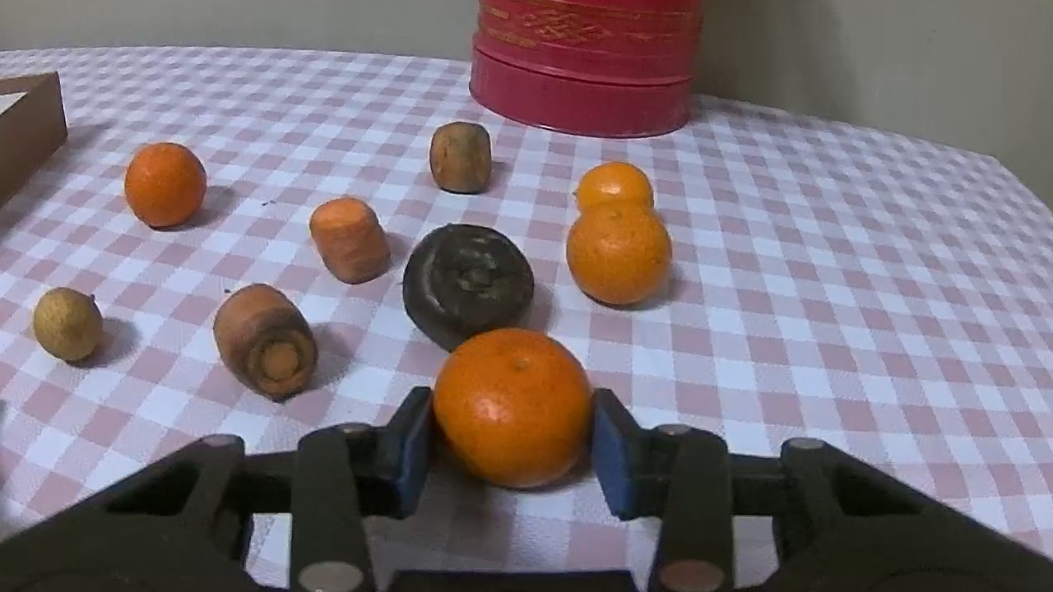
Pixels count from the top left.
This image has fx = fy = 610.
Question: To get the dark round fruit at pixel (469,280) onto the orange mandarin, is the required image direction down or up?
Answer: down

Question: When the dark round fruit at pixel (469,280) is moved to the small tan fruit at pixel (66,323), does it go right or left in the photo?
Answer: left

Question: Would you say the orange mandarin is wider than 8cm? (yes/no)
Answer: No.

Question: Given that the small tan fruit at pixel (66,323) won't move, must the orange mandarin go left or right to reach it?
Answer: left

